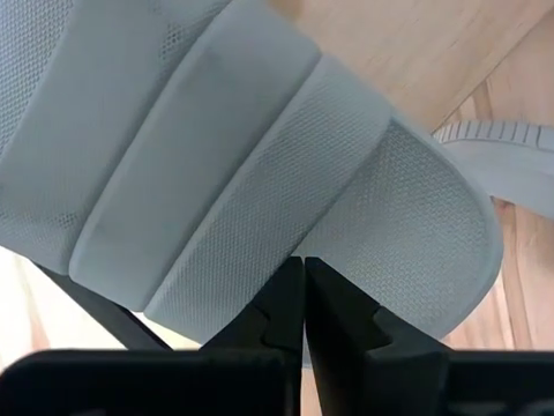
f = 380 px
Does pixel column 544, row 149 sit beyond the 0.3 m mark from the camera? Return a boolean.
False

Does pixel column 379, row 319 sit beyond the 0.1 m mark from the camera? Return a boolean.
False

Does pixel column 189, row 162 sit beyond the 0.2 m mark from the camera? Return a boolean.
False

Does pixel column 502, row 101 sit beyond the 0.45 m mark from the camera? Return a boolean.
False

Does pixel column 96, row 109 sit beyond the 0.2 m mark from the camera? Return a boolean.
False

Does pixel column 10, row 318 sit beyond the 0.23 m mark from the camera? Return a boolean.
True

